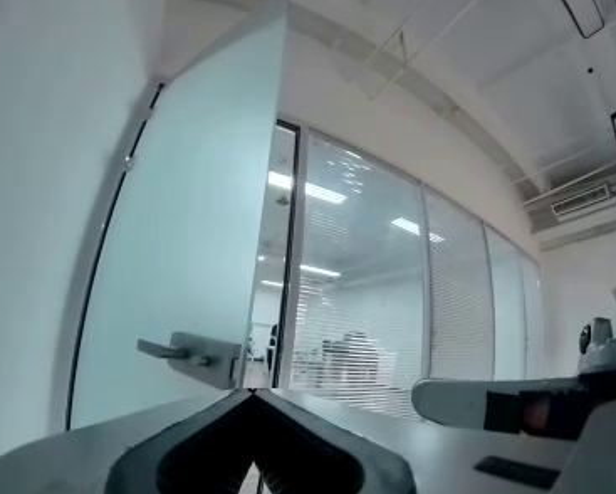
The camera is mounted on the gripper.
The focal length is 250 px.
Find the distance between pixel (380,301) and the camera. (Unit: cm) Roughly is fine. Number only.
148
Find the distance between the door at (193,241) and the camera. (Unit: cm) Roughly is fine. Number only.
49
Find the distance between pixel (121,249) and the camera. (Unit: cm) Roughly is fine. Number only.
71
